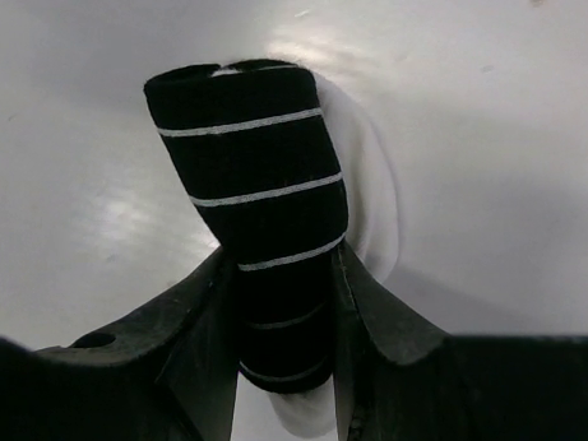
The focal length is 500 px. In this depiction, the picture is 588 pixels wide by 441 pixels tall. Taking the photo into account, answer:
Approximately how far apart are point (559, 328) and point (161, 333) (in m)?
0.122

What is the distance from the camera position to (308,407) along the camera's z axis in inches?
6.43

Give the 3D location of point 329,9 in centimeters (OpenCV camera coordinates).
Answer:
(1.1, -6.4, 14.7)

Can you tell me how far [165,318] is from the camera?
3.51 inches

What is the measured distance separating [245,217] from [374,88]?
6.0 cm

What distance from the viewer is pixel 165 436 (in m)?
0.066

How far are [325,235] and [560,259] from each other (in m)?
0.074

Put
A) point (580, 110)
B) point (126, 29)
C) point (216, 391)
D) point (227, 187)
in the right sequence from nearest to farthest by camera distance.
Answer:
point (216, 391) < point (227, 187) < point (580, 110) < point (126, 29)

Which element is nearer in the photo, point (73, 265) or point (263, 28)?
point (263, 28)

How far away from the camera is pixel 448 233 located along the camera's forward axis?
0.151 metres

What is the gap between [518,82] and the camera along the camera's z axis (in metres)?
0.141

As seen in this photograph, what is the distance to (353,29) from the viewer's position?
147 millimetres

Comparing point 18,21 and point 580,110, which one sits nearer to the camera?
point 580,110

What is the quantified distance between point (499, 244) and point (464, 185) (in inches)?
0.80

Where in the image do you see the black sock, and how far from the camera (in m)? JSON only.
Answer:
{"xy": [257, 191], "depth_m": 0.118}

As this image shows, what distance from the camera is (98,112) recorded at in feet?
0.541

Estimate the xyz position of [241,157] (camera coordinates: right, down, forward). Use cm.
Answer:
(-1.2, -1.5, 11.5)

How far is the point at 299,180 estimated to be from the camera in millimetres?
120
